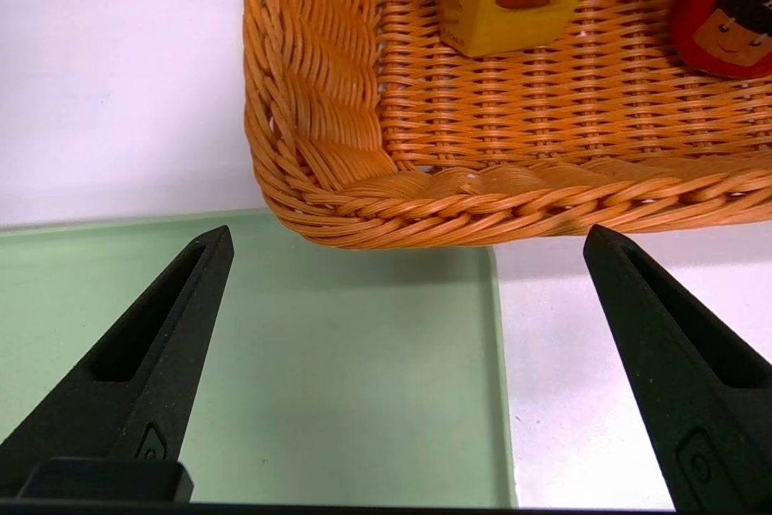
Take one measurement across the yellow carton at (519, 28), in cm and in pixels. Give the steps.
True size ≈ 5.3 cm
Edges: (440, 28), (563, 28)
Size in pixels = 563 - 440 = 123 px
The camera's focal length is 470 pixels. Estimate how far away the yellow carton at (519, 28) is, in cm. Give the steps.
Depth = focal length * true size / size in pixels = 470 * 5.3 / 123 = 20.3 cm
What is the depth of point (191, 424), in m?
0.231
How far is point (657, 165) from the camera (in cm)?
19.0
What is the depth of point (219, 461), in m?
0.226
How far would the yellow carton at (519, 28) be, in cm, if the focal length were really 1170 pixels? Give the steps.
Depth = focal length * true size / size in pixels = 1170 * 5.3 / 123 = 50.4 cm
